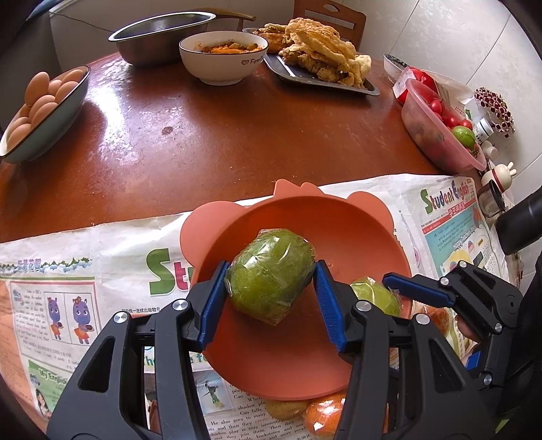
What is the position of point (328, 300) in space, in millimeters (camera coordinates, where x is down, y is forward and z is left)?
(39, 89, -26)

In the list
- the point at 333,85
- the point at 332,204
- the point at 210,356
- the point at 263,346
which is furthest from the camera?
the point at 333,85

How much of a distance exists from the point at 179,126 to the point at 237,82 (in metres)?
0.11

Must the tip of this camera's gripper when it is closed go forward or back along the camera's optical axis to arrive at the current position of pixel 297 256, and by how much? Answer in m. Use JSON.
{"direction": "back", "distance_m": 0.022}

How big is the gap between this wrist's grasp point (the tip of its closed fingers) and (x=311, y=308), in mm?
41

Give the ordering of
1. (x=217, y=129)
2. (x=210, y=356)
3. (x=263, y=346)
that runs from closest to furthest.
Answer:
1. (x=210, y=356)
2. (x=263, y=346)
3. (x=217, y=129)

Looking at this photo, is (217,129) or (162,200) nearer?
(162,200)

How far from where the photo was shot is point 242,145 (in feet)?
0.62

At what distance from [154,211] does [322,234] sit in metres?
0.13

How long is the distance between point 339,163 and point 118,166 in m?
0.22

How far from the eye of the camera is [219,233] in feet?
0.39

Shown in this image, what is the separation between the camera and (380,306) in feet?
0.35

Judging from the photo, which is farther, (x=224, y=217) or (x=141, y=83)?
(x=141, y=83)

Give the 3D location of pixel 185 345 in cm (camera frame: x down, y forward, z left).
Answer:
(4.7, 6.2, 3.1)

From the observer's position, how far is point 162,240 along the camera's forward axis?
0.13 m

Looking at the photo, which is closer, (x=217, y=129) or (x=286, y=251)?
(x=286, y=251)

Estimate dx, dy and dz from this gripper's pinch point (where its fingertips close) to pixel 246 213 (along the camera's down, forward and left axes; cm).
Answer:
(-3.7, -0.2, 1.5)

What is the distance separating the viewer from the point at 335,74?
0.27 metres

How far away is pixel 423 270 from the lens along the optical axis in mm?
169

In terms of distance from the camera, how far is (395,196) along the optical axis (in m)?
0.20

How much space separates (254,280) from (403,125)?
0.36 m

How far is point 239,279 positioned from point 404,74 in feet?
1.59

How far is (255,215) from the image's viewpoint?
132 mm

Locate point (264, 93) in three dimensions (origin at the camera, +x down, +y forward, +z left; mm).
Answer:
(-157, 235, 8)

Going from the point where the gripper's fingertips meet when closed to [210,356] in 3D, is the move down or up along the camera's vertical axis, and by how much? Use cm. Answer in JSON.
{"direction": "down", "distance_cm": 3.9}

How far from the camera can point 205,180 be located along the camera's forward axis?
0.17 meters
